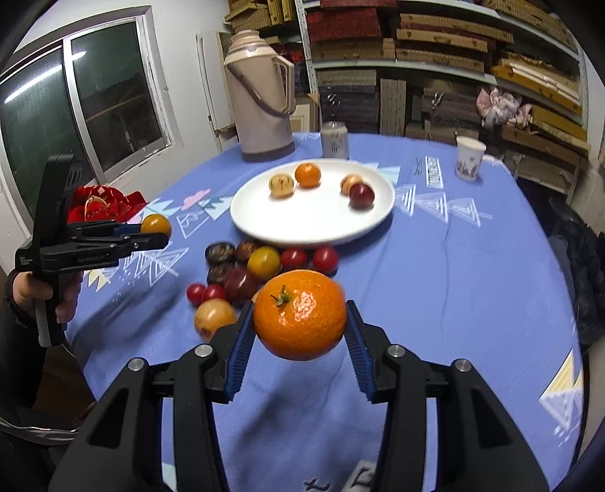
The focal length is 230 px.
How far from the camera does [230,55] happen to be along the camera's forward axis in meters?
0.420

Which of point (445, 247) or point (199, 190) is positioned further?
point (199, 190)

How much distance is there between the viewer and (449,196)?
0.358m

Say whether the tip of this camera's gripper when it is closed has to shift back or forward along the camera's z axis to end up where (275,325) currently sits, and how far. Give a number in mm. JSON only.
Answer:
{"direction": "back", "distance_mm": 34}

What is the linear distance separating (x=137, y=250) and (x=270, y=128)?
482 millimetres

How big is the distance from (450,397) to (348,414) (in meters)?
0.129

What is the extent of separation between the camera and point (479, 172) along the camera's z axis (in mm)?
420

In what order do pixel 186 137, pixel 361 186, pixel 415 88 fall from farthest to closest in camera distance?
pixel 186 137, pixel 415 88, pixel 361 186

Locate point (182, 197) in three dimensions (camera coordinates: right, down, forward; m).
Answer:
(-0.285, -0.126, 0.509)

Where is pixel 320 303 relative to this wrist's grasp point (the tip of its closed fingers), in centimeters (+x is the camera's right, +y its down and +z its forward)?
(0.8, -1.3, -3.1)

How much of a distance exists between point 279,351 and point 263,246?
21.2 cm

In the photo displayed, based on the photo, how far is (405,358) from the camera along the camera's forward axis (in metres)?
0.068

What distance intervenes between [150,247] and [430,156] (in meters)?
0.630

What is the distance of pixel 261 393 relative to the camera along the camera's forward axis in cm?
17.4

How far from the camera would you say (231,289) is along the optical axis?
23.1 cm

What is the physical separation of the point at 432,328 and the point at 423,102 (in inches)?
54.23

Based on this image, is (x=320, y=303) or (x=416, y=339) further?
(x=416, y=339)

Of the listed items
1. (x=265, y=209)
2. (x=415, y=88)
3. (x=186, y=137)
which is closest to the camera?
(x=265, y=209)

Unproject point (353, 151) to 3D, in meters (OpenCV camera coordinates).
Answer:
(0.145, -0.258, 0.564)

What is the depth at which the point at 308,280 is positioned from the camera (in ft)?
0.349

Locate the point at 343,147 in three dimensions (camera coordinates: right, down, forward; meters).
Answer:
(0.104, -0.237, 0.499)

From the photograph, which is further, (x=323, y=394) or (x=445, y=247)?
(x=445, y=247)

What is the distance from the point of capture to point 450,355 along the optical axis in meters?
0.167

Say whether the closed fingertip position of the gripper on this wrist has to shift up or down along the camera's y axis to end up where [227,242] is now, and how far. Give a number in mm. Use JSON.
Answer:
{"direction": "up", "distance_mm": 47}

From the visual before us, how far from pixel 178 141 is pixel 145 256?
133.8 cm

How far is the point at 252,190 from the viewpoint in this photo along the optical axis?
40.8 centimetres

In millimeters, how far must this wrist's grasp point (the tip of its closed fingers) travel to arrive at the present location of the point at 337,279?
141
